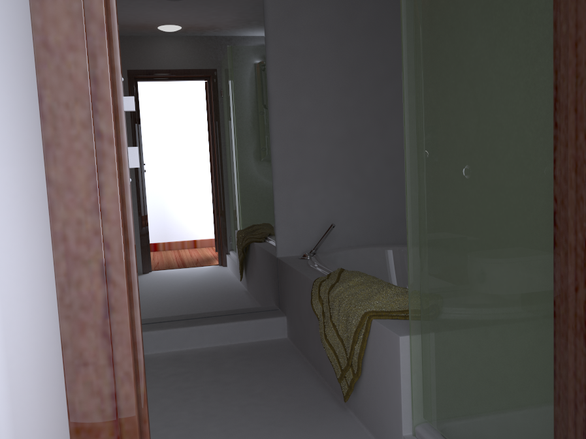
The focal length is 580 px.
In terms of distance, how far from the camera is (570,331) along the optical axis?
3.16ft

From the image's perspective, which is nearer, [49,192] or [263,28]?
[49,192]

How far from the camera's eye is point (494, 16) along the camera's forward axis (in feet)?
4.35

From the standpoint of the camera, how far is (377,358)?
6.61 feet

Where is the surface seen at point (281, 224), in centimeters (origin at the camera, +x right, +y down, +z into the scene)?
(-7, 3, 352)

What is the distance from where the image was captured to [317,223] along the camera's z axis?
141 inches

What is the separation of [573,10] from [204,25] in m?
2.68

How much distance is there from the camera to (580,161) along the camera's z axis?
92 centimetres

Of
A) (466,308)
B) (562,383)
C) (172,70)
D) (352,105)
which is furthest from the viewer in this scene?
(352,105)

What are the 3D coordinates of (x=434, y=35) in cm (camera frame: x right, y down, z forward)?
(39, -51, 160)

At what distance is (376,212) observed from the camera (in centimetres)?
366

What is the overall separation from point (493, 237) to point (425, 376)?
606 mm

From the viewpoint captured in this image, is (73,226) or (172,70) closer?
(73,226)

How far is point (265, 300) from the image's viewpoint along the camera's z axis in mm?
3507

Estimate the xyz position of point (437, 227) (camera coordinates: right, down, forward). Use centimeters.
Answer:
(41, 2, 166)

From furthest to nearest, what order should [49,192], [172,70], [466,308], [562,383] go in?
[172,70] > [466,308] > [562,383] > [49,192]

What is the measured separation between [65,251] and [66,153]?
0.11 metres

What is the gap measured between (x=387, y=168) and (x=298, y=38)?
0.96 meters

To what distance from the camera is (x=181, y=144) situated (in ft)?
10.9

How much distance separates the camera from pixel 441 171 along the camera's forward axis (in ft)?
5.29

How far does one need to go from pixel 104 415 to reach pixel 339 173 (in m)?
2.97

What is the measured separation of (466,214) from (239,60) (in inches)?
86.6

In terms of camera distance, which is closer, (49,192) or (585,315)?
(49,192)
